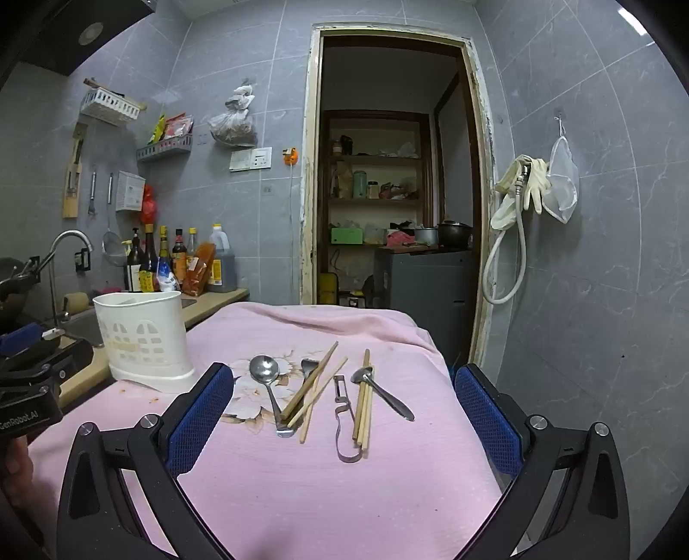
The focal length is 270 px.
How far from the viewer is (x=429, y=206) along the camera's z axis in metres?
2.031

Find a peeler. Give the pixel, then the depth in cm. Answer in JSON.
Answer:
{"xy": [344, 420], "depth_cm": 26.4}

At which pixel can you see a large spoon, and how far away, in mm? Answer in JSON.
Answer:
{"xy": [267, 379], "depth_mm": 343}

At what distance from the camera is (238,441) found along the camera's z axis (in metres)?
0.219

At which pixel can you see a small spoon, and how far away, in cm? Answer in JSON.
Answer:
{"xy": [381, 390], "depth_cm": 30.7}

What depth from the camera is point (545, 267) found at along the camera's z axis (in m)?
0.701

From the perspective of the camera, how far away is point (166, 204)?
93.9cm

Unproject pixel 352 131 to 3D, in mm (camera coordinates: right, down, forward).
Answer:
(95, -1414, 2099)

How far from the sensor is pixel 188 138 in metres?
0.852

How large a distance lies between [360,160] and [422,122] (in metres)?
0.672

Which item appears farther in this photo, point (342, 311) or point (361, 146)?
point (361, 146)

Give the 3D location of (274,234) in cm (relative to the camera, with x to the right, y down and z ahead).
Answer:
(-24.9, -19.9, 95.1)

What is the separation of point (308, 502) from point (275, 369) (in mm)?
222

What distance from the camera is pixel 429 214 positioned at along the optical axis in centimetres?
204.0

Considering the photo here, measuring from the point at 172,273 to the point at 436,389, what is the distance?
1.016 m

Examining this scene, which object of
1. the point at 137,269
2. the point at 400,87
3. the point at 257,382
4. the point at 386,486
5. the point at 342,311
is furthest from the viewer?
the point at 400,87

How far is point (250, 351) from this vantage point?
43.3cm

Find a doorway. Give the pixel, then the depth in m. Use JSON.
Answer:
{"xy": [387, 181], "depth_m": 2.166}

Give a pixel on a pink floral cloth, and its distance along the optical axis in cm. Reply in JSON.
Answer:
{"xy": [327, 486], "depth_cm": 17.2}

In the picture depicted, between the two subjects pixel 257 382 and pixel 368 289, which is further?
pixel 368 289

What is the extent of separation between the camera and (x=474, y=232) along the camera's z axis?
1027 millimetres

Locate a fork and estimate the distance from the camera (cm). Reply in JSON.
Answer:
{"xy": [307, 369], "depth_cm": 37.9}

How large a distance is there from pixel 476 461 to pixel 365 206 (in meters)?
2.201
